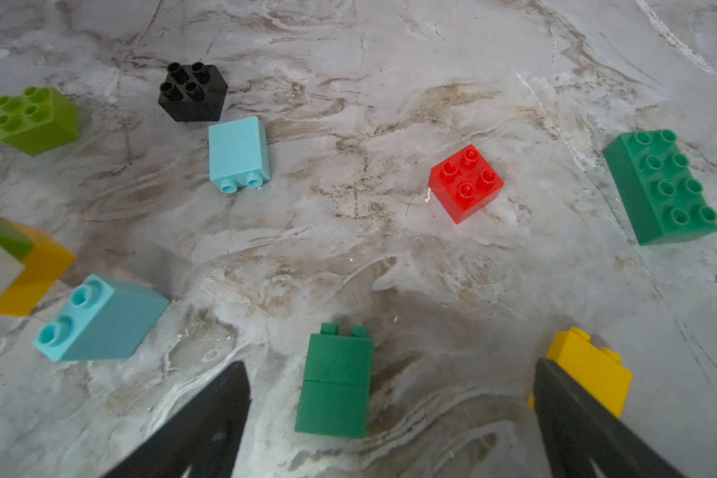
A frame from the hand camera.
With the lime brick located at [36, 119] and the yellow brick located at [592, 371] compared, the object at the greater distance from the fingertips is the lime brick.
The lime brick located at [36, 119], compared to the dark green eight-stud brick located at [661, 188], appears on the left side in the image.
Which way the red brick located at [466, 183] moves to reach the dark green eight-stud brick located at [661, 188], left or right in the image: right.
